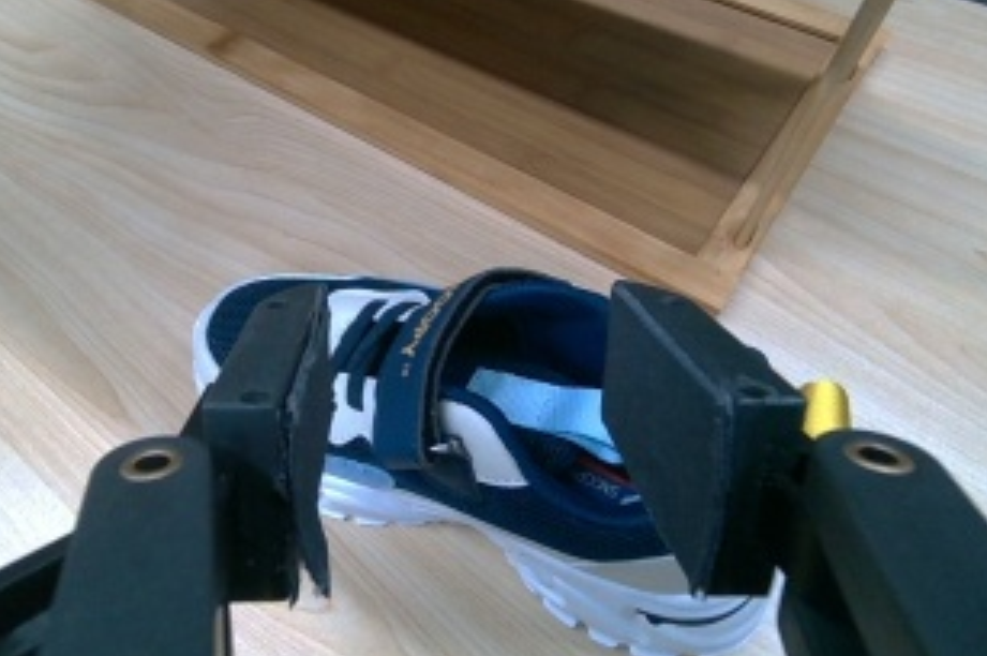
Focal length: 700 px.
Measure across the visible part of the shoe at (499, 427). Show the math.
Actual size ≈ 7.7 cm
Opposite edges: (457, 518), (567, 286)
Apparent size = √((567 − 457)² + (518 − 286)²) = 257 px
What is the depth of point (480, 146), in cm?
36.5
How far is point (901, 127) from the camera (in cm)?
36.2
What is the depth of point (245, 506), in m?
0.074
